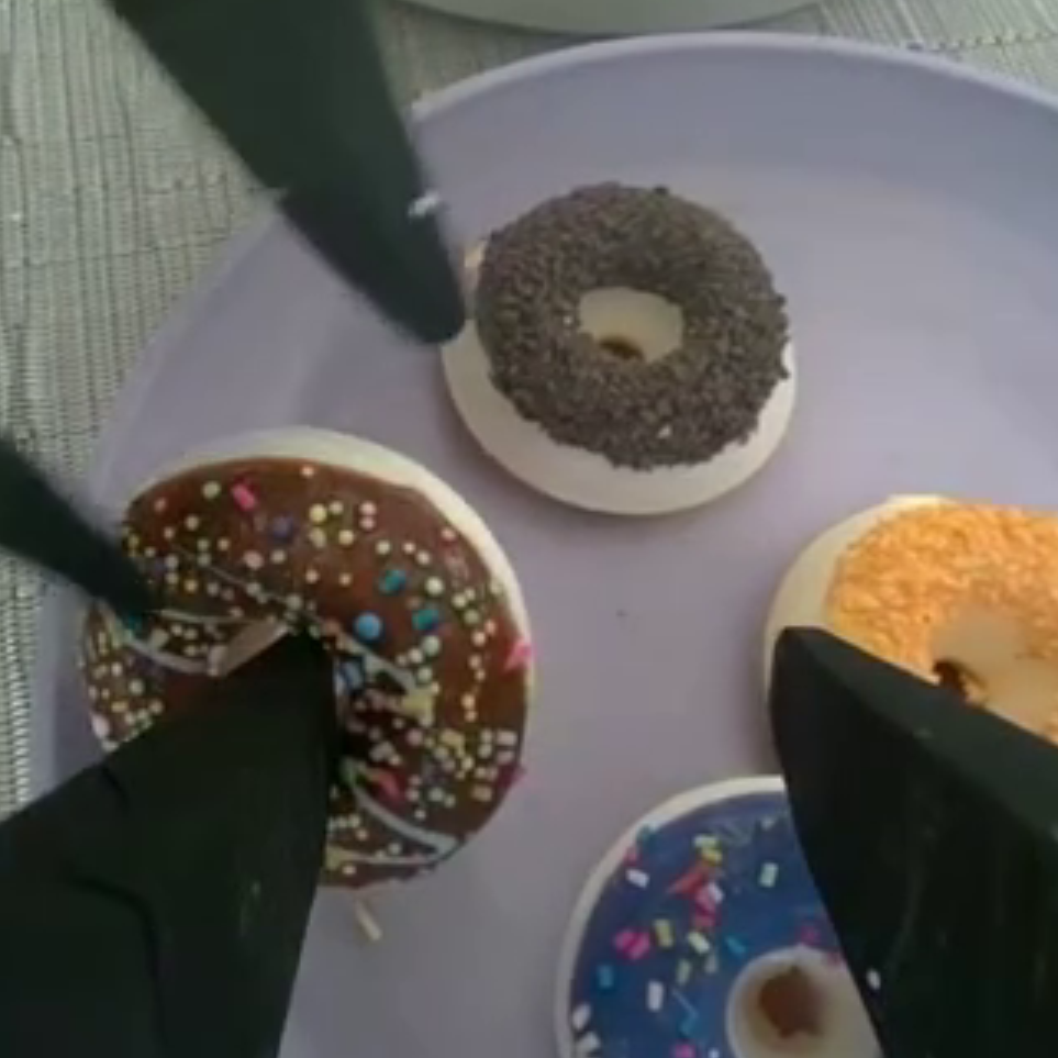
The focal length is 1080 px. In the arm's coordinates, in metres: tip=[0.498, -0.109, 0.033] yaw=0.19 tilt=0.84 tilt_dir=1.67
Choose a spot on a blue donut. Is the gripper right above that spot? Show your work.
Blue donut: pixel (697, 917)
Going straight down, the gripper lands at: (539, 701)
Offset right in the picture ≈ 0.018 m
Offset up in the picture ≈ -0.019 m
Picture right, in the arm's axes = (cos(yaw), sin(yaw)) = (cos(0.19), sin(0.19)) = (0.982, 0.189)
Picture up, in the arm's axes = (-sin(yaw), cos(yaw)) = (-0.189, 0.982)
Move = offset right · picture right + offset up · picture up = 0.018 · (0.982, 0.189) + (-0.019) · (-0.189, 0.982) = (0.021, -0.015) m
Target = tip + move = (0.498, -0.109) + (0.021, -0.015) = (0.519, -0.124) m
Distance to move = √(0.021² + (-0.015)²) = 0.026 m
Lined up (within 0.02 m)? 0.026 ≥ 0.02, so no
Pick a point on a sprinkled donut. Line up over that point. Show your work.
Sprinkled donut: pixel (301, 532)
Going straight down, the gripper lands at: (539, 701)
Offset right in the picture ≈ -0.024 m
Offset up in the picture ≈ 0.011 m
Picture right, in the arm's axes = (cos(yaw), sin(yaw)) = (cos(0.19), sin(0.19)) = (0.982, 0.189)
Picture up, in the arm's axes = (-sin(yaw), cos(yaw)) = (-0.189, 0.982)
Move = offset right · picture right + offset up · picture up = -0.024 · (0.982, 0.189) + 0.011 · (-0.189, 0.982) = (-0.026, 0.006) m
Target = tip + move = (0.498, -0.109) + (-0.026, 0.006) = (0.472, -0.103) m
Distance to move = √((-0.026)² + 0.006²) = 0.027 m
Lined up before the move (within 0.02 m)? 0.027 ≥ 0.02, so no
